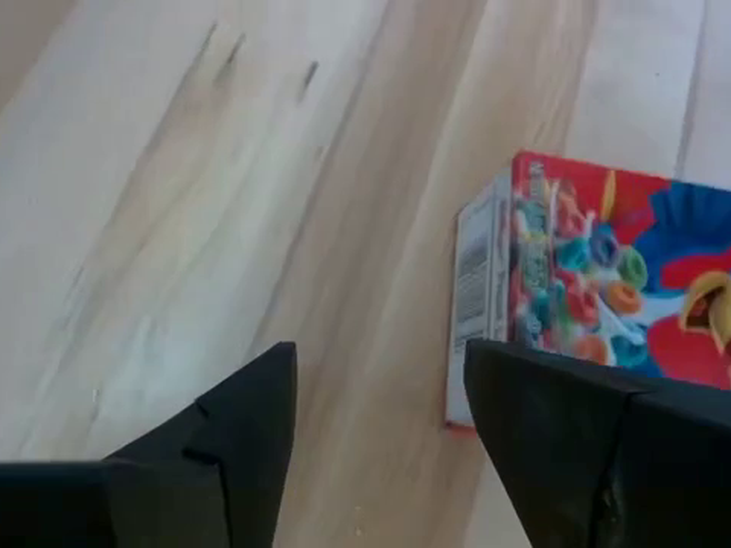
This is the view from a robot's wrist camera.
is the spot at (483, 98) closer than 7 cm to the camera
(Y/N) N.
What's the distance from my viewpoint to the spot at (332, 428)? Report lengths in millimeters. 143 mm.
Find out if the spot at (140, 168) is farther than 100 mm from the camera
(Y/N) Y.
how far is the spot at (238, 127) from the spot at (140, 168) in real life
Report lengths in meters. 0.034 m.
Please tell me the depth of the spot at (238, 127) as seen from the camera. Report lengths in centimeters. 16.1 cm.
